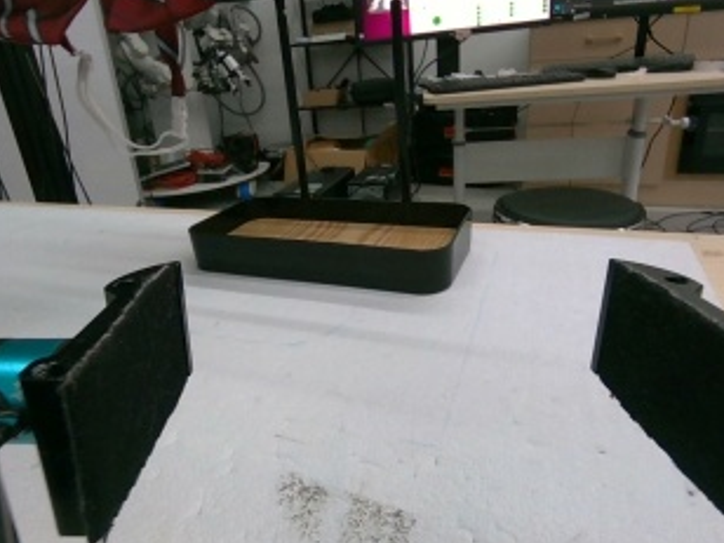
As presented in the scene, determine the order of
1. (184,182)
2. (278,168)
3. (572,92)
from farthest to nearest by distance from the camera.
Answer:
(278,168), (184,182), (572,92)

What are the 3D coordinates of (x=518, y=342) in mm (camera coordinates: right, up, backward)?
(80, -36, -266)

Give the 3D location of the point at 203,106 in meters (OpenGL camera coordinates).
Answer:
(-0.907, 0.939, -2.865)

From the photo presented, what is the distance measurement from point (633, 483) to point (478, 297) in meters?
0.15

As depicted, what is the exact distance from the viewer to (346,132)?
313.5 centimetres

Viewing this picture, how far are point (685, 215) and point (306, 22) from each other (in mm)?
2150

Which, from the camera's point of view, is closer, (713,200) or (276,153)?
(713,200)

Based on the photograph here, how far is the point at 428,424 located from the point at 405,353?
0.175 feet

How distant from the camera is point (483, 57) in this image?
2.61 metres

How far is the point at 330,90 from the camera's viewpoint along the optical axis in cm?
297.4

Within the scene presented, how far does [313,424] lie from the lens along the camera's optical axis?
218 millimetres

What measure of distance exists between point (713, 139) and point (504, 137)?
2.842 feet

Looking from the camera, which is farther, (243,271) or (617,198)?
(617,198)

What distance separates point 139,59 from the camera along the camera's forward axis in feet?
8.18

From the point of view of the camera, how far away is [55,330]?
0.31 metres

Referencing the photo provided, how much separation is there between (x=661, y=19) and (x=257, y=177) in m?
1.93

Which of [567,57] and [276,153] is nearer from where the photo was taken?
[567,57]

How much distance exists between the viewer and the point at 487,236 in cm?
40.4

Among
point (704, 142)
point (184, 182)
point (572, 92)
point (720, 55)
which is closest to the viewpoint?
point (572, 92)

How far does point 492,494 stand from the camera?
0.18 metres

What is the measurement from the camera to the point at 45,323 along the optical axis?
12.62 inches

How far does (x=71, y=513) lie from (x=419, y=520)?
132mm

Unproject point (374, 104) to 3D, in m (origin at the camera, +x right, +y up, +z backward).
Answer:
(0.070, 0.957, -2.929)
